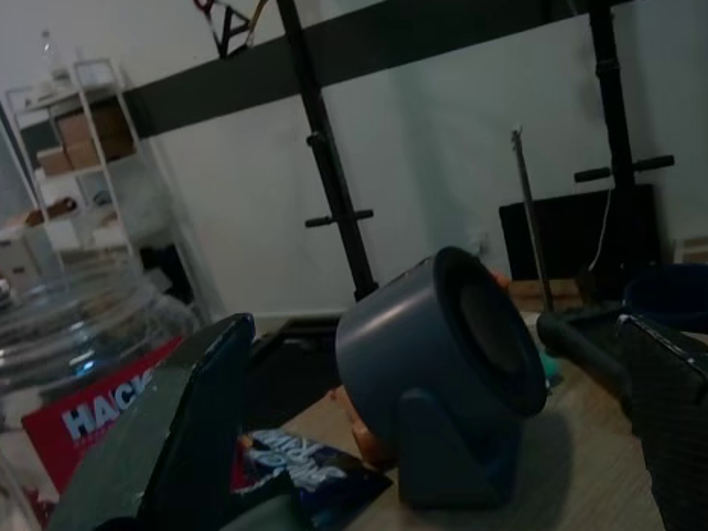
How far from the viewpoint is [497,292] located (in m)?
0.499

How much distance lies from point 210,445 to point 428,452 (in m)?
0.343

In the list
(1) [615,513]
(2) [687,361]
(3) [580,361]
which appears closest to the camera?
(2) [687,361]

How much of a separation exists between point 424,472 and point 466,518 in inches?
1.58

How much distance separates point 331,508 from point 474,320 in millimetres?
172

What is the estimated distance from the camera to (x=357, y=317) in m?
0.453

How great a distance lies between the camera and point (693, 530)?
0.081 meters

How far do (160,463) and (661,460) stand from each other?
0.235 feet

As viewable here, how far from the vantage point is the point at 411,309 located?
0.411 m

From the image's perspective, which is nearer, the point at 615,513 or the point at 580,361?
the point at 615,513

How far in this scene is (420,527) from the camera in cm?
40.6

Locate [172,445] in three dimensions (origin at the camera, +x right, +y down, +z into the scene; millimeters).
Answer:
(-21, 21, 73)

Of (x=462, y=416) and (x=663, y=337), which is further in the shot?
(x=462, y=416)

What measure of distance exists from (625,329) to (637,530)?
0.987 ft

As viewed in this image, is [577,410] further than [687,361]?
Yes

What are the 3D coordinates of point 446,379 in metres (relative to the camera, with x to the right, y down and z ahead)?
(0.060, 0.074, 0.392)

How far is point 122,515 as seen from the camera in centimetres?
6.5

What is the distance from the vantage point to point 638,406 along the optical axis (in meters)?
0.098

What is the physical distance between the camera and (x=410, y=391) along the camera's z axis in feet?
1.321

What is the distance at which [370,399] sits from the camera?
0.418 meters

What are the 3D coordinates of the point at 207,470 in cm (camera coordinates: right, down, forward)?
(-2.0, 2.8, 8.3)

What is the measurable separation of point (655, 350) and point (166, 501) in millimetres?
73

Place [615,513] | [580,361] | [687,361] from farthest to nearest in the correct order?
[580,361] > [615,513] > [687,361]
